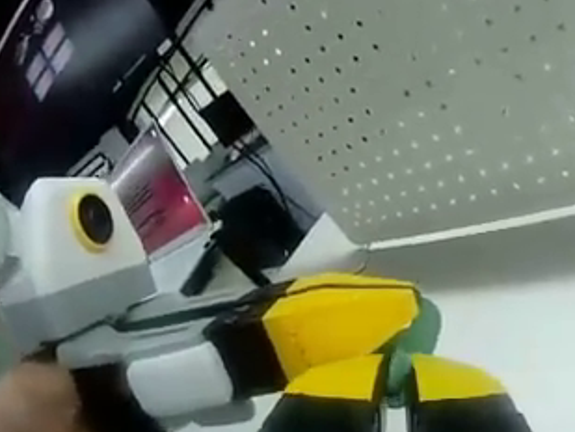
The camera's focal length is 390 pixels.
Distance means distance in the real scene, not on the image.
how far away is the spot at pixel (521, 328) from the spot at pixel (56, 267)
around 31.1 cm
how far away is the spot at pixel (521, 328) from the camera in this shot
around 26.6 cm
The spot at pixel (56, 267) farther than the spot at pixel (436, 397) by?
around 5.4 cm
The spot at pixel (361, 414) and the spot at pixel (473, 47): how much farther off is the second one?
around 18.7 cm
